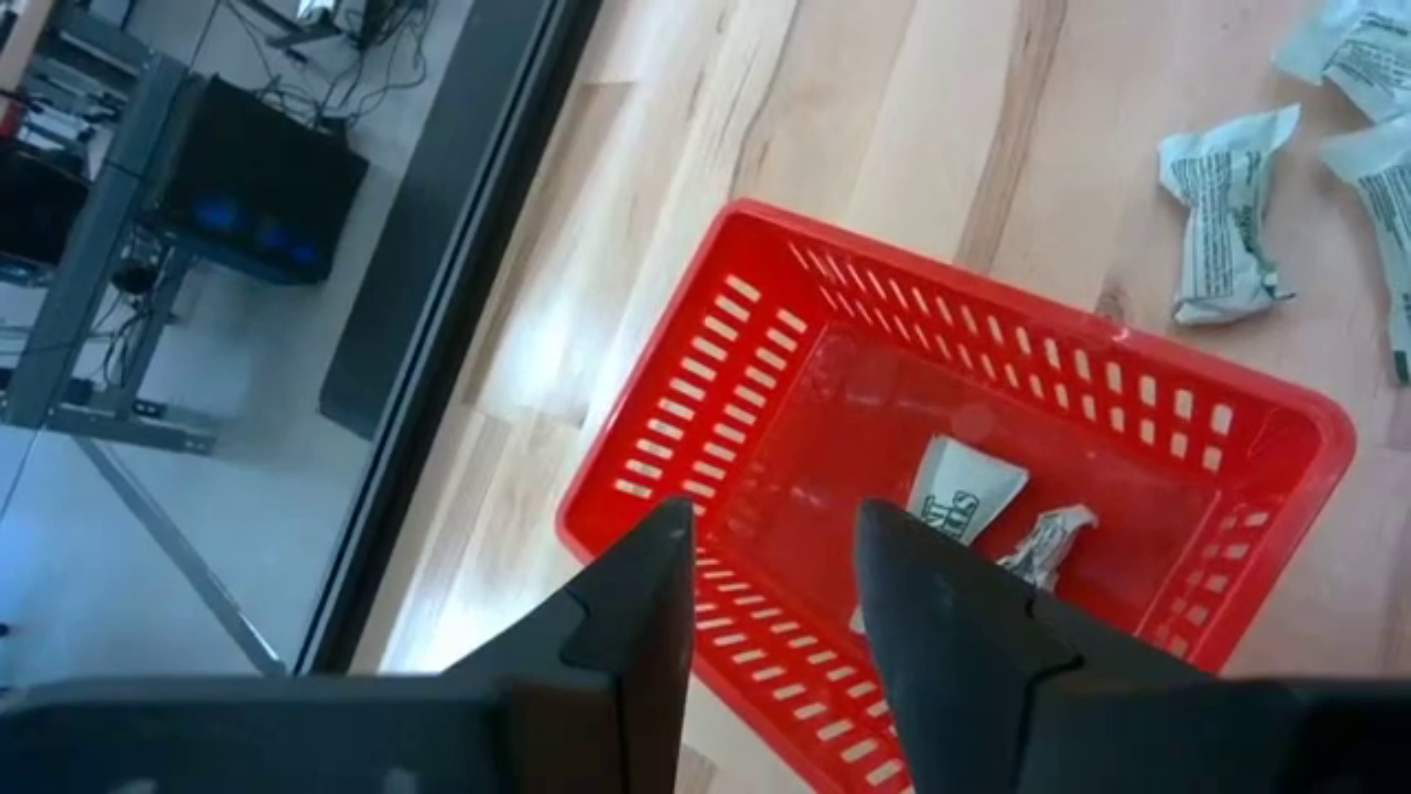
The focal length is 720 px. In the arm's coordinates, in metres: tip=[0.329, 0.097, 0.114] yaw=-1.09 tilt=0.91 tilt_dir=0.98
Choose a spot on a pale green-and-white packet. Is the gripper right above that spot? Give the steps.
Pale green-and-white packet: at (1350, 45)
Where the gripper would land: (960, 611)
Gap right in the picture ≈ 0.117 m
Gap up in the picture ≈ 0.124 m
Picture right, in the arm's axes = (cos(yaw), sin(yaw)) = (cos(-1.09), sin(-1.09)) = (0.462, -0.887)
Picture up, in the arm's axes = (-sin(yaw), cos(yaw)) = (0.887, 0.462)
Move = gap right × picture right + gap up × picture up = 0.117 × (0.462, -0.887) + 0.124 × (0.887, 0.462) = (0.164, -0.046) m
Goal = tip + move = (0.329, 0.097) + (0.164, -0.046) = (0.493, 0.051) m
Distance to move = √(0.164² + (-0.046)²) = 0.170 m
Lined up (within 0.02 m)? 0.170 ≥ 0.02, so no
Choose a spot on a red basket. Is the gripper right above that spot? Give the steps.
Red basket: at (834, 351)
Where the gripper would land: (960, 611)
Gap right in the picture ≈ -0.027 m
Gap up in the picture ≈ 0.084 m
Picture right, in the arm's axes = (cos(yaw), sin(yaw)) = (cos(-1.09), sin(-1.09)) = (0.462, -0.887)
Picture up, in the arm's axes = (-sin(yaw), cos(yaw)) = (0.887, 0.462)
Move = gap right × picture right + gap up × picture up = -0.027 × (0.462, -0.887) + 0.084 × (0.887, 0.462) = (0.062, 0.063) m
Goal = tip + move = (0.329, 0.097) + (0.062, 0.063) = (0.391, 0.160) m
Distance to move = √(0.062² + 0.063²) = 0.088 m
Lined up (within 0.02 m)? 0.088 ≥ 0.02, so no
